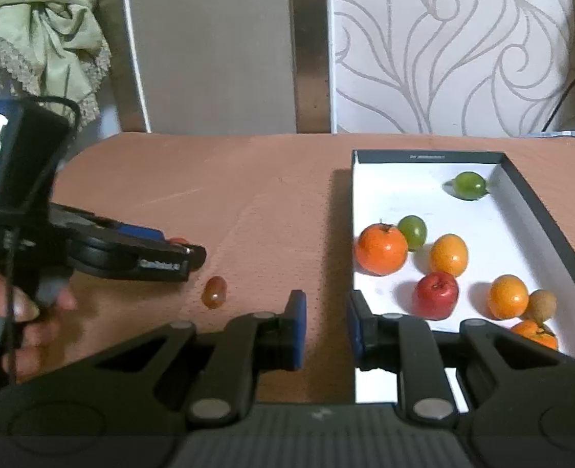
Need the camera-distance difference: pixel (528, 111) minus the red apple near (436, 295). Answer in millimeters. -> approx. 317 mm
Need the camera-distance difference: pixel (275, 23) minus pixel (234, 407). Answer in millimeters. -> approx. 442 mm
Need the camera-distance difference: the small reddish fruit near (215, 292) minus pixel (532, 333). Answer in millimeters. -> approx. 91 mm
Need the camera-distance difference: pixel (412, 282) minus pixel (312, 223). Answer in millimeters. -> approx. -77 mm
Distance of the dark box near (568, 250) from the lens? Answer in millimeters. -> approx. 234 mm
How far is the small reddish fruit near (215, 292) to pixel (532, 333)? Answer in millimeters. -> approx. 220 mm
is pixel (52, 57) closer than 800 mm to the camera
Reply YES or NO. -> YES
